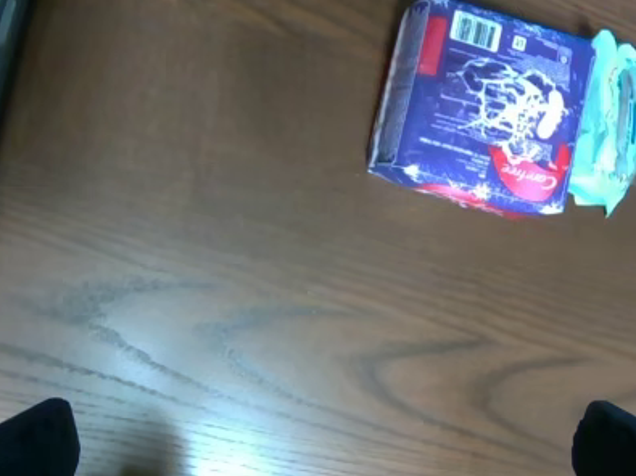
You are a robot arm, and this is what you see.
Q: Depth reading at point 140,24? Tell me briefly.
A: Depth: 35.0 cm.
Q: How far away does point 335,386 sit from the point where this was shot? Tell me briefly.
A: 38.6 cm or so.
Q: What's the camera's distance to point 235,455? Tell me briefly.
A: Maybe 37.6 cm.
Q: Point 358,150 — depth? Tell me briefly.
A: Looks like 37.9 cm.
